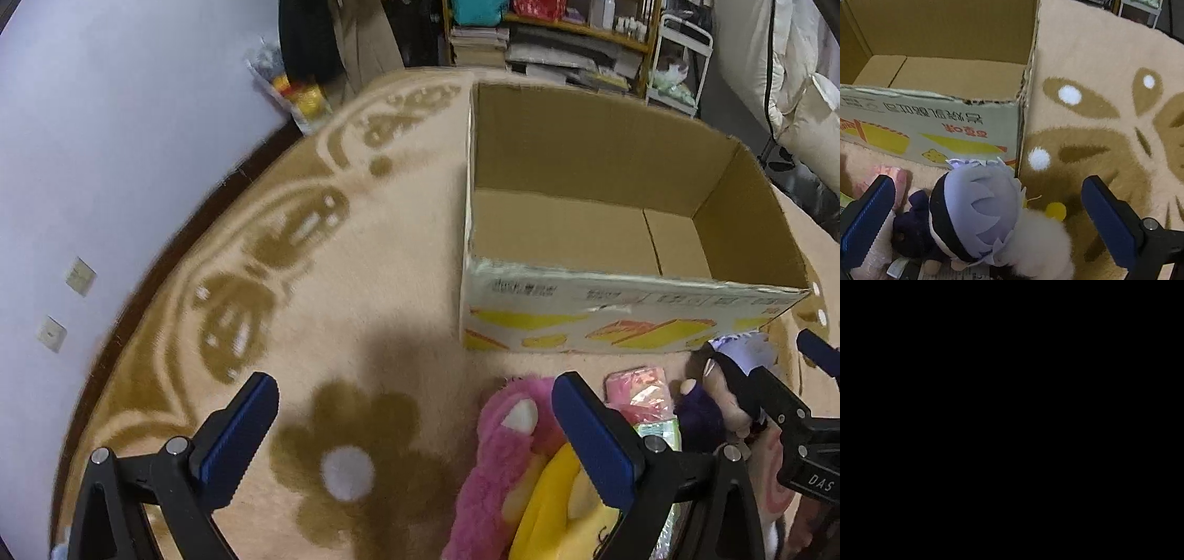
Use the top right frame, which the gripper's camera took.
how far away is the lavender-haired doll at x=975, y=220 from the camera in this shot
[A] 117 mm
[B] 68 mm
[A] 117 mm
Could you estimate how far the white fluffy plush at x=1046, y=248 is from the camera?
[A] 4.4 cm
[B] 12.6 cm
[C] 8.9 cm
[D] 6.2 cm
[B] 12.6 cm
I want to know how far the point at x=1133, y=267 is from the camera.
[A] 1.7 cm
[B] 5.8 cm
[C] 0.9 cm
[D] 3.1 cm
[B] 5.8 cm
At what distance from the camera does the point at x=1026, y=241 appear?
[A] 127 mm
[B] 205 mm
[A] 127 mm
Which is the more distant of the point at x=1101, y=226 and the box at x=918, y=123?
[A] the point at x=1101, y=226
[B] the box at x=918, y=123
[B] the box at x=918, y=123
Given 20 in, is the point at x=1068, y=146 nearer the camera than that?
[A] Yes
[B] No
[A] Yes
